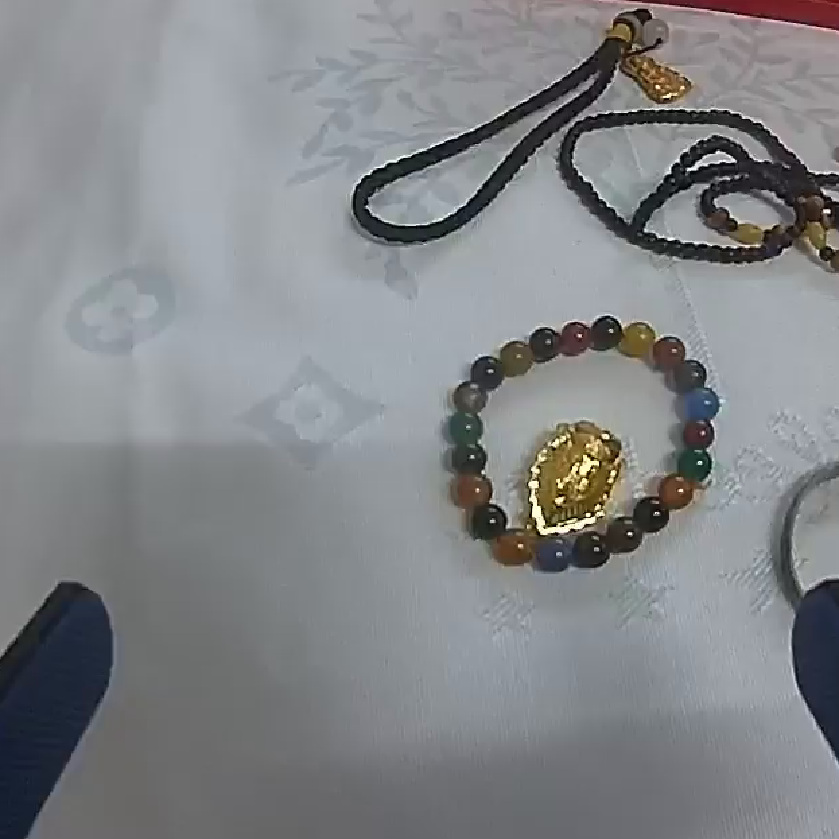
Prompt: Tell me the distance between the camera and the gold pendant @ (x=579, y=461). Report lengths in mm. Reply in plain English.
Response: Maybe 179 mm.

Prompt: How much is the width of the gold pendant @ (x=579, y=461)? Report lengths in mm. Reply in plain English.
Response: Best guess: 19 mm.

Prompt: Measure the gold pendant @ (x=579, y=461) for me, longest side. Report lengths in mm. Reply in plain English.
Response: 27 mm, roughly.

